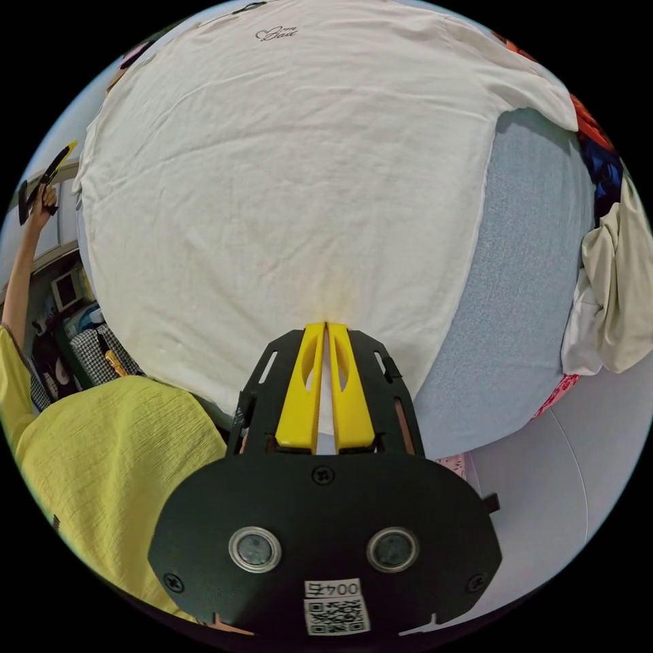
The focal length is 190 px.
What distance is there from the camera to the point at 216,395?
0.274 m

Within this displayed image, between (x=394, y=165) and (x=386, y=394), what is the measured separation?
16.6 centimetres

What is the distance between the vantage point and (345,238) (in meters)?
0.147

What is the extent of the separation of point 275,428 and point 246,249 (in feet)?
0.532

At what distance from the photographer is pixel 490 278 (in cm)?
14.3

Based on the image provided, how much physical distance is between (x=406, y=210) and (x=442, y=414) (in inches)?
10.93

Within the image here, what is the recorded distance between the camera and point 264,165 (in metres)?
0.122

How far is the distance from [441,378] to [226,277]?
0.277m

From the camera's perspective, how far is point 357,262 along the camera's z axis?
0.512 ft

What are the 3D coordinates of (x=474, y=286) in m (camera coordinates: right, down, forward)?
(0.143, -0.044, 0.150)

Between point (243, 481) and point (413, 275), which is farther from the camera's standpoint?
point (413, 275)

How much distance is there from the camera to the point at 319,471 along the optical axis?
47 mm

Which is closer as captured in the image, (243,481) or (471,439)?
(243,481)

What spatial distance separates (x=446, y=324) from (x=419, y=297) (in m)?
0.045

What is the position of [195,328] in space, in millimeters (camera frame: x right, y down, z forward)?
(-177, -5, 216)

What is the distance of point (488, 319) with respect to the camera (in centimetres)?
16.4

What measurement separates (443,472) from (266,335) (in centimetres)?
19.7

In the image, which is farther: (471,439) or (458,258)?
(471,439)

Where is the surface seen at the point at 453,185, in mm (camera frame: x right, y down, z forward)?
(104, -121, 108)

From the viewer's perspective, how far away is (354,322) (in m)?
0.185

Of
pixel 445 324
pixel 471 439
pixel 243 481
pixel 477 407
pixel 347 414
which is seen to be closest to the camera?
pixel 243 481

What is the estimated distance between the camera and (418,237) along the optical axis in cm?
13.8

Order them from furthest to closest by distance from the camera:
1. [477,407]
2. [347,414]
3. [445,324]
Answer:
[477,407] > [445,324] > [347,414]
